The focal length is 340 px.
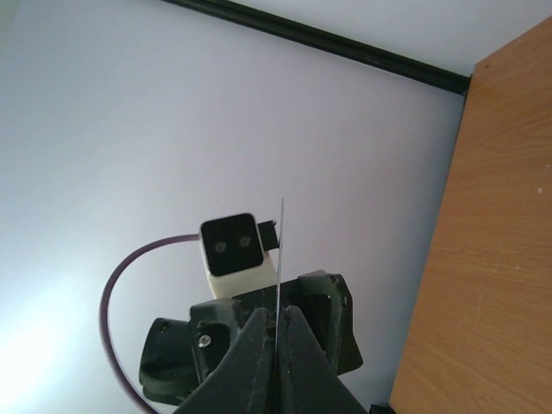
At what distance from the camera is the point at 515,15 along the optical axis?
0.539 metres

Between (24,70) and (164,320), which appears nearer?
(164,320)

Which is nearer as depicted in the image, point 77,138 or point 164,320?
point 164,320

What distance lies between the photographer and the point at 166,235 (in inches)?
27.37

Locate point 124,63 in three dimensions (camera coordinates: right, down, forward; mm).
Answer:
(-315, -296, 697)

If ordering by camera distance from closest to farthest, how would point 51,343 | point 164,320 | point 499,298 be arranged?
1. point 164,320
2. point 499,298
3. point 51,343

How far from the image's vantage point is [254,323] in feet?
0.254

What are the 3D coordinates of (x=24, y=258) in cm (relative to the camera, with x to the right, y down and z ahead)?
(-50.2, 10.6, 66.7)

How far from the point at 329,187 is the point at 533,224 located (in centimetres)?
37.0

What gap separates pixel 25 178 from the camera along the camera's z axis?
0.673 meters

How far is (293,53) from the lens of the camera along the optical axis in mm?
729

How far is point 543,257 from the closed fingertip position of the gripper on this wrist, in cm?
46.4

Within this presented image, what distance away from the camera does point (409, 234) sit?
2.424 feet

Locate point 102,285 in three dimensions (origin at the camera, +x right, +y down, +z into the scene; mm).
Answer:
(-353, 162, 681)

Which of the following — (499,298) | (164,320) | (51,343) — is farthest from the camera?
(51,343)

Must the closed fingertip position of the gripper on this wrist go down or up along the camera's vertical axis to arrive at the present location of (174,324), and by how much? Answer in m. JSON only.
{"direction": "down", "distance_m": 0.071}

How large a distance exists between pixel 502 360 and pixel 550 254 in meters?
0.150

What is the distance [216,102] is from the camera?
2.334 feet

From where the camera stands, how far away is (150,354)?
0.895 ft

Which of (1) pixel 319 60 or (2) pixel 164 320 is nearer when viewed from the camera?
(2) pixel 164 320

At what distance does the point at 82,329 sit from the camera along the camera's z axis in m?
0.674

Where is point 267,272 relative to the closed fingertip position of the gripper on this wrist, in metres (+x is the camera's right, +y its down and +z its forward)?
(-0.007, 0.017, 0.153)

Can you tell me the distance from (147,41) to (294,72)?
1.039 feet

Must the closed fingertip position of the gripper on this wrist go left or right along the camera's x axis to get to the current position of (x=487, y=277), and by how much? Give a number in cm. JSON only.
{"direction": "right", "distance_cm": 31.5}

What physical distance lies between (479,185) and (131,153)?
66.0cm

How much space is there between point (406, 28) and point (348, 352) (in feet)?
2.136

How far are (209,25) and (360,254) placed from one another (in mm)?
589
